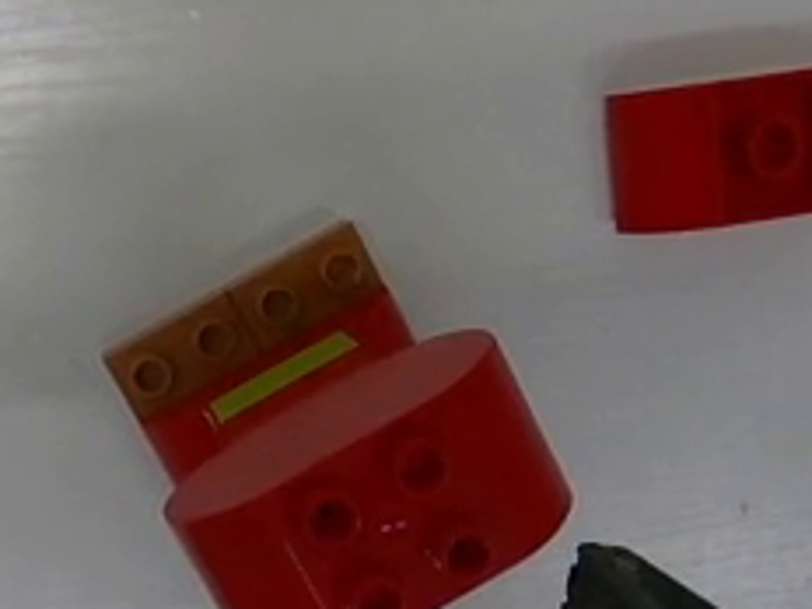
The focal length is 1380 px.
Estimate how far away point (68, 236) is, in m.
0.304
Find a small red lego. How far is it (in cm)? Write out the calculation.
Pixel: (715, 155)
Edge pixels: (736, 83), (754, 218)
Size in the image = sqrt((754 - 736)**2 + (218 - 83)**2) = 136 px
True size ~ 3.0 cm
Distance = focal length * true size / size in the image = 1380 * 3.0 / 136 = 30.4 cm
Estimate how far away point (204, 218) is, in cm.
30.8
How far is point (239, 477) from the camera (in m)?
0.237
